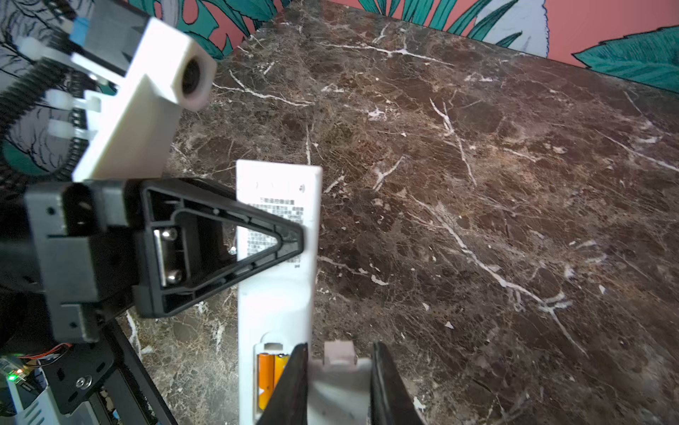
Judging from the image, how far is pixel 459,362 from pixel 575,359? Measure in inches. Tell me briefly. Measured point to point, pixel 459,362 and pixel 575,359 are 4.2 in apart.
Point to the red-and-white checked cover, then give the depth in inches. I can't answer that: there isn't a red-and-white checked cover in the photo.
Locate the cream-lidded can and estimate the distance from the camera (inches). The camera can't see the cream-lidded can from here.
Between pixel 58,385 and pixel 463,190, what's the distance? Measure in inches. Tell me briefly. Pixel 58,385 and pixel 463,190 are 21.7 in apart.
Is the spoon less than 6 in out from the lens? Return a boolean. I don't see the spoon anywhere in the frame.
